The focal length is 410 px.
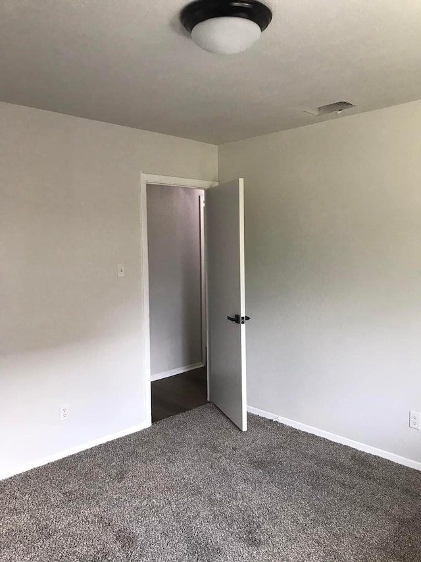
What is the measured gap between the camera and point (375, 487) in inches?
99.7

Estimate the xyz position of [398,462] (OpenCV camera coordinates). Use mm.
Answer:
(1280, 1234, 2805)

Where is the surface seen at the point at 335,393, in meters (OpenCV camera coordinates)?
(0.94, 0.85, 3.13)

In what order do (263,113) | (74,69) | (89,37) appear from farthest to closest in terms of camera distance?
(263,113)
(74,69)
(89,37)

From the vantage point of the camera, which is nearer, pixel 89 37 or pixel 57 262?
pixel 89 37

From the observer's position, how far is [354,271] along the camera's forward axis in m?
2.95

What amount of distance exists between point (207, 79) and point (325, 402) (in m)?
2.42

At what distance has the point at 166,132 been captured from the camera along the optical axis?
10.9ft

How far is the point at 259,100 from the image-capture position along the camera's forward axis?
2562 mm

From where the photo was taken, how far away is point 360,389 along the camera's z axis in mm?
2982

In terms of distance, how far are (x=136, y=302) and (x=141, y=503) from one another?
1.45 m

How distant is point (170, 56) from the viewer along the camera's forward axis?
1903 millimetres

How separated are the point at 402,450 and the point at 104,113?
3.05 m

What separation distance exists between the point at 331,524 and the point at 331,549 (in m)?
0.18

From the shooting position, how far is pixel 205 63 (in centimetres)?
198

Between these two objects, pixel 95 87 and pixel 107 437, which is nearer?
pixel 95 87

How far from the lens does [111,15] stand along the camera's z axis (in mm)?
1554

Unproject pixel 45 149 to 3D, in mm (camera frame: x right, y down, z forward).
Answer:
(-1110, -878, 2770)

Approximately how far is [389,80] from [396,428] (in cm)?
219

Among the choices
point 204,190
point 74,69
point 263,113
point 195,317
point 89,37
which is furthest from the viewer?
point 195,317

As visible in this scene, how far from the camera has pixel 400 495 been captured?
8.05 feet

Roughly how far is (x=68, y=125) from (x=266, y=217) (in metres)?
1.66

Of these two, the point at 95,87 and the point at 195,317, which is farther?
the point at 195,317
